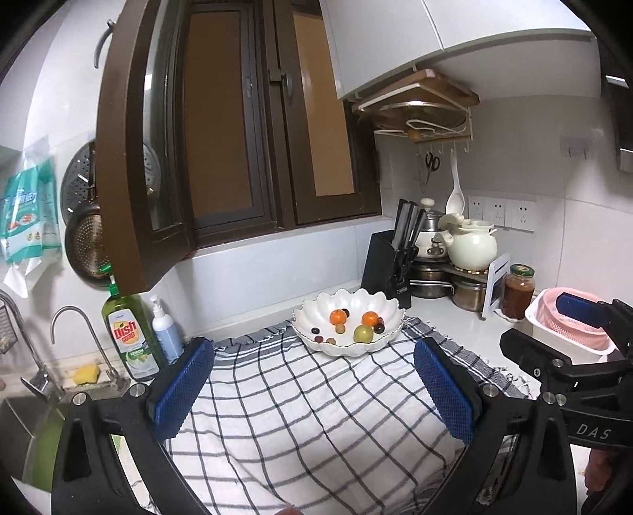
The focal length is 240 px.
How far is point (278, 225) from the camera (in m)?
0.770
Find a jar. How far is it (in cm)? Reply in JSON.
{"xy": [519, 281], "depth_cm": 49.7}
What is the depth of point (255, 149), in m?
0.714
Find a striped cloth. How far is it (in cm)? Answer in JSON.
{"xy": [284, 424], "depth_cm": 36.1}
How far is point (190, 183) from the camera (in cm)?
65.3
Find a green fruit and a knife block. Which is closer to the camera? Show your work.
Green fruit: pixel (363, 333), depth ≈ 54.7 cm
Knife block: pixel (381, 270), depth ≈ 67.9 cm
Depths: 54.7 < 67.9
Closer: green fruit
